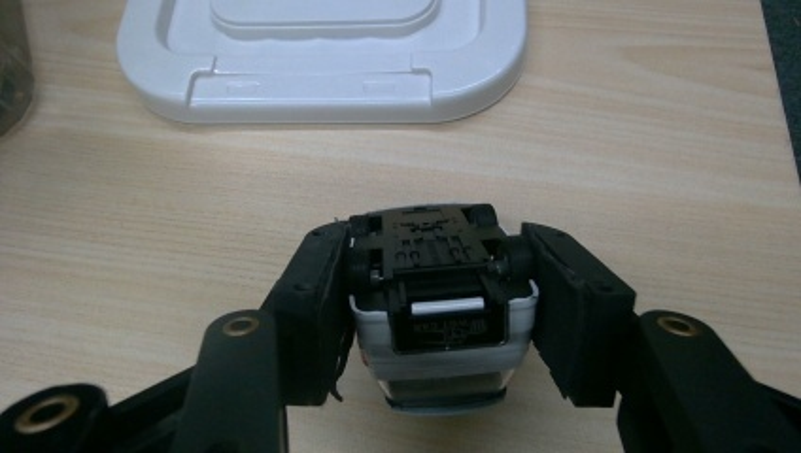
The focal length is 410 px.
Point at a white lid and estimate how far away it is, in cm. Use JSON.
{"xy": [229, 61], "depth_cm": 16.4}
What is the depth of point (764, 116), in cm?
15.5
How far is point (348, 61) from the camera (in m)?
0.17
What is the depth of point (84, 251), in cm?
14.8
